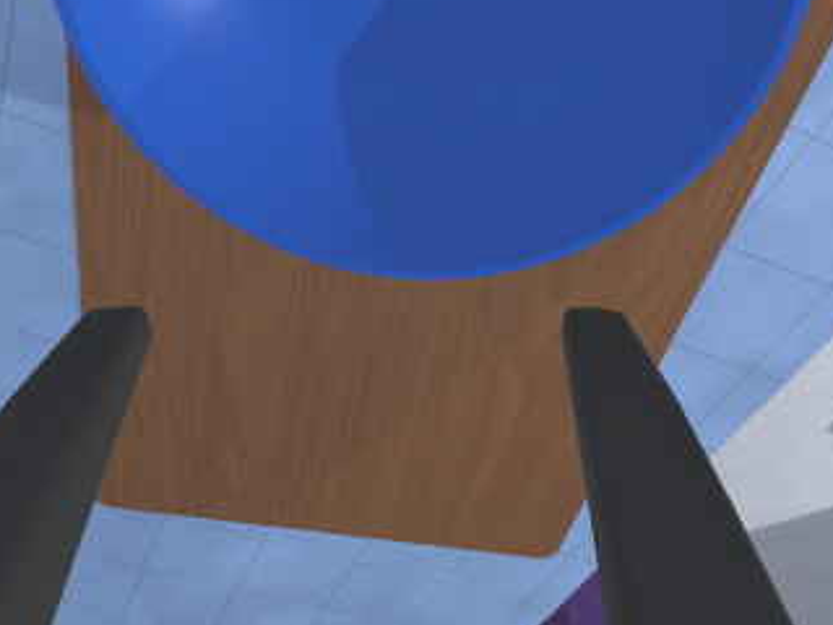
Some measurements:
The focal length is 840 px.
What's the remaining forward stroke to point (217,37)?
(A) 11.8 cm
(B) 25.9 cm
(A)

which way to nudge the arm for point (519,332), left or right
(A) right
(B) left
(A)

sideways move needed to align with point (217,37)?
(A) right by 4.4 cm
(B) left by 4.4 cm
(B)

How much does the wrist need to advance for the fingertips to be even with point (519,332)?
(A) 25.6 cm
(B) 13.4 cm
(B)

